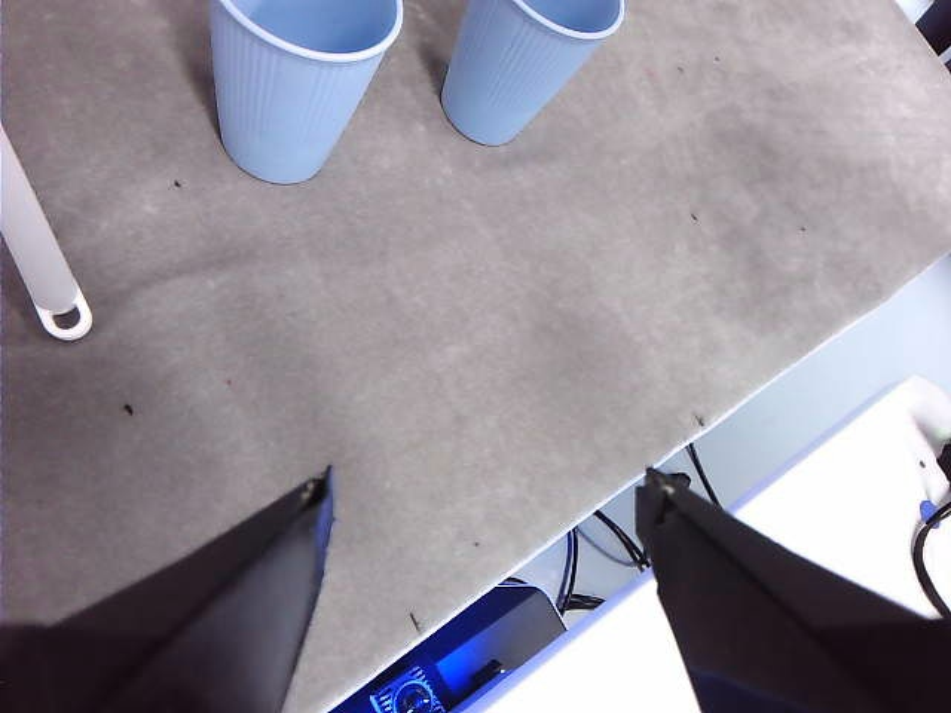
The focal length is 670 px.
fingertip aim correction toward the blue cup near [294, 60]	0.078 m left; 0.089 m up.
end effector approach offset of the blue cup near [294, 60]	0.185 m.
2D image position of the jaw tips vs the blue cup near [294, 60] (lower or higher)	Lower.
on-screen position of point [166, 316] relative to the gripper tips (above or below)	Above.
